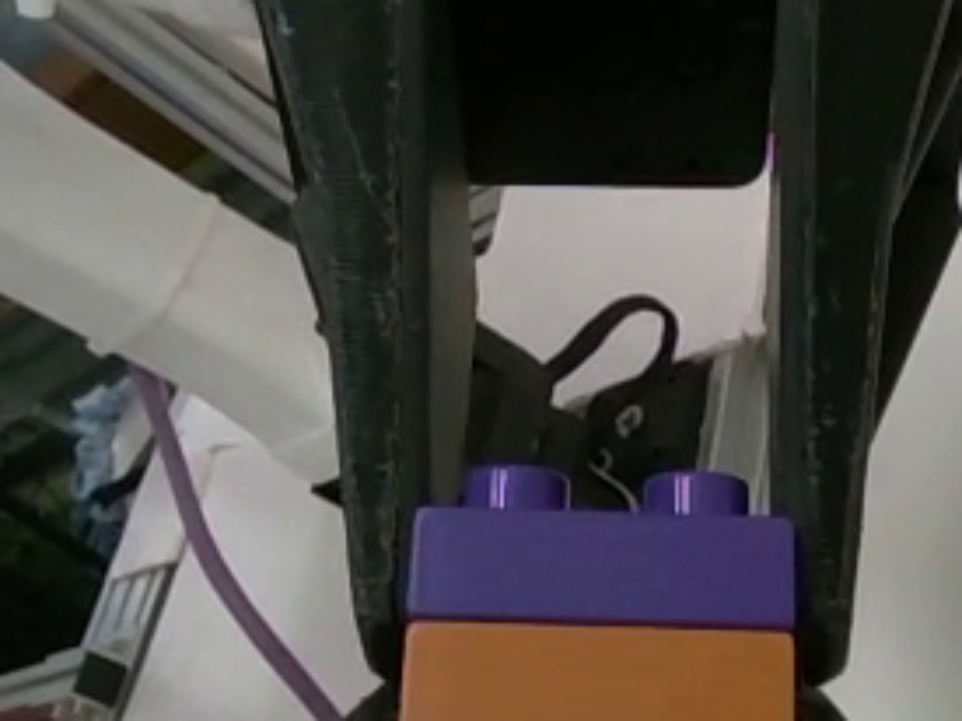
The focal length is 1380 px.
End to end, the purple brick at (484, 561) spans about 3.1 cm.
The purple brick at (484, 561) has a depth from the camera of 11.2 cm.
